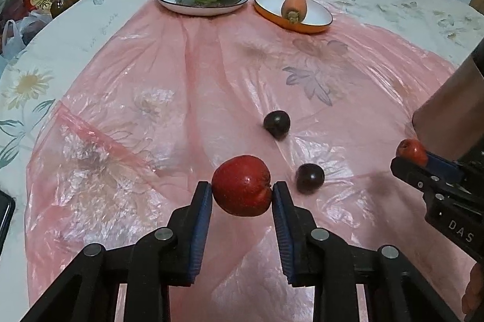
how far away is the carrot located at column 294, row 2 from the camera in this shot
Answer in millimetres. 397 mm
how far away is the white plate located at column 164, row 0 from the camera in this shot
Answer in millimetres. 376 mm
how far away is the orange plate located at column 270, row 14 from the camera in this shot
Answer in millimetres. 408 mm
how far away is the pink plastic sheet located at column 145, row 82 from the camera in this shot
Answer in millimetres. 262 mm
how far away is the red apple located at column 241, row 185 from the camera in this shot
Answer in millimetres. 109 mm
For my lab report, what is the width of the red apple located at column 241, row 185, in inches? 1.1 in
